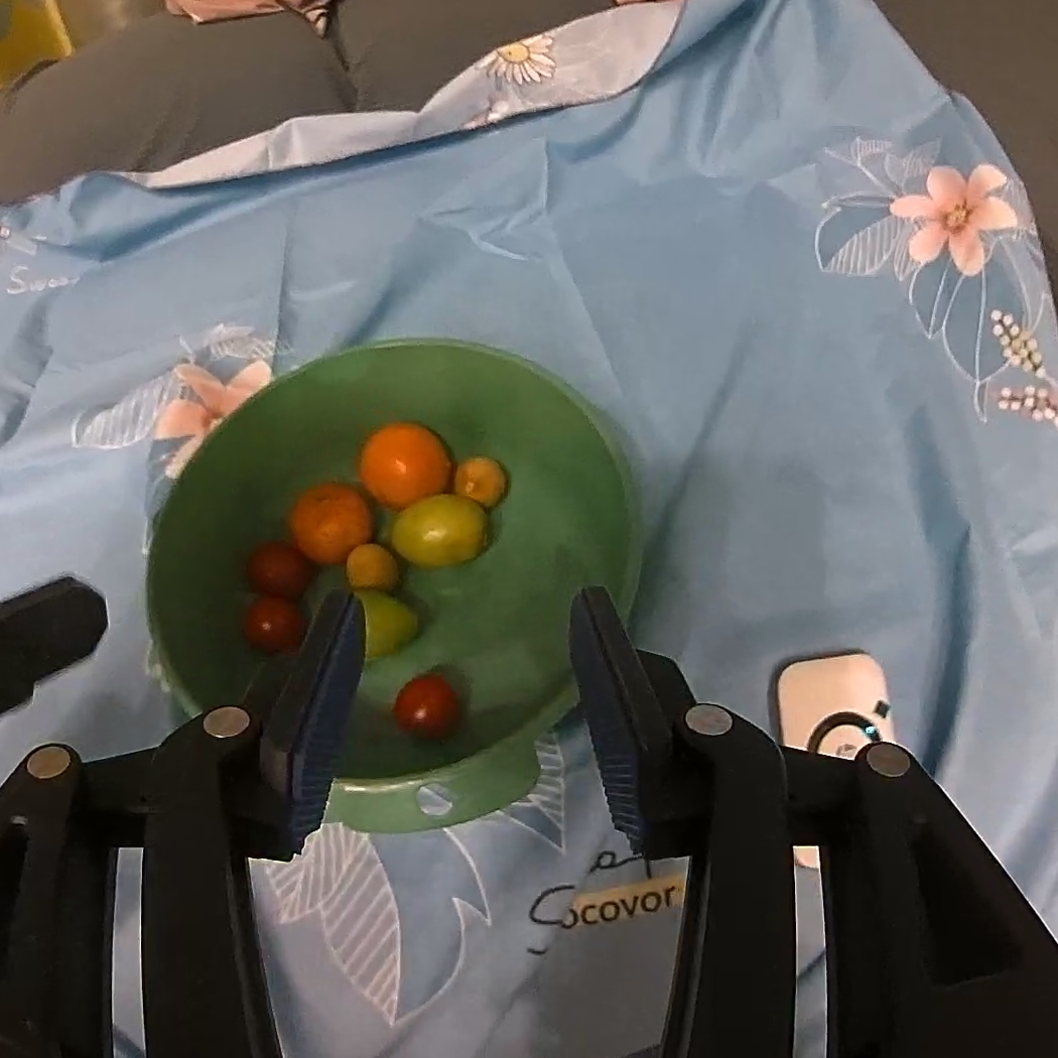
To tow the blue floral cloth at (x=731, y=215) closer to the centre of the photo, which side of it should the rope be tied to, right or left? left
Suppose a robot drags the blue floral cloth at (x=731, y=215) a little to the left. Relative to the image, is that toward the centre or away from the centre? toward the centre
